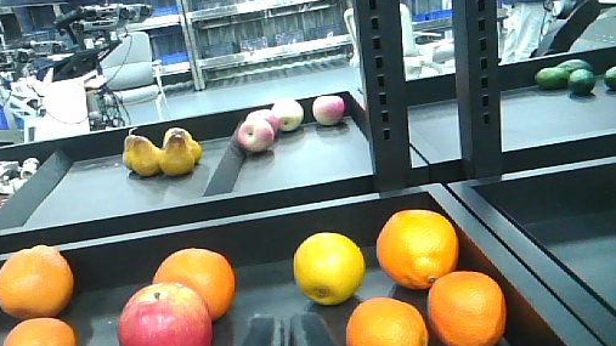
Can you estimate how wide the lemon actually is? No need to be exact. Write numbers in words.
eight centimetres
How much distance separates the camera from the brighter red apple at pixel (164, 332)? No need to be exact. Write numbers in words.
fifty-nine centimetres
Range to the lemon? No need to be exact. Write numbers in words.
sixty-eight centimetres
